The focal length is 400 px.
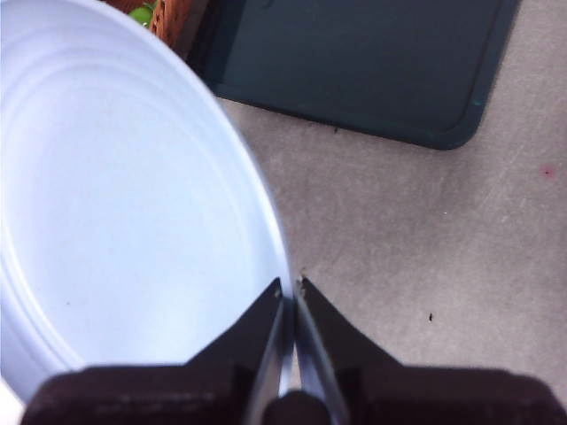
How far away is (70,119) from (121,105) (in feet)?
0.088

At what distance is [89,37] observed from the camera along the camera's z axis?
14.1 cm

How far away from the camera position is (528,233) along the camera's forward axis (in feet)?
0.936

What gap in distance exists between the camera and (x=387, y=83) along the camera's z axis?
0.329 metres

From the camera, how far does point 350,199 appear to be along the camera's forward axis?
0.324 meters

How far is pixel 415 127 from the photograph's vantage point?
316 mm

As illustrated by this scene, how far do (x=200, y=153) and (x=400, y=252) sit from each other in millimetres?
206

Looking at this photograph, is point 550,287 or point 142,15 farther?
point 142,15

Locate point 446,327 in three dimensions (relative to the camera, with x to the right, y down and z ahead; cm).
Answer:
(11.2, 8.4, 28.9)

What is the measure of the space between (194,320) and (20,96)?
0.115 m

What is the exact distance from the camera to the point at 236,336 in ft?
0.297

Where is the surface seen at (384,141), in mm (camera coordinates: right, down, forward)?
(77, -57, 324)

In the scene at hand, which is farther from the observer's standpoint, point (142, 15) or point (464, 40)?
point (142, 15)

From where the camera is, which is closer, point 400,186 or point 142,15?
point 400,186

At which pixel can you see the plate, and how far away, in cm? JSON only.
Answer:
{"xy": [115, 204], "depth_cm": 16.7}

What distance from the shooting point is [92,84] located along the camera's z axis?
0.152m

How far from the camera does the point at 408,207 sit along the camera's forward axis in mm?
310

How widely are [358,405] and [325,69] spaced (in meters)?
0.325
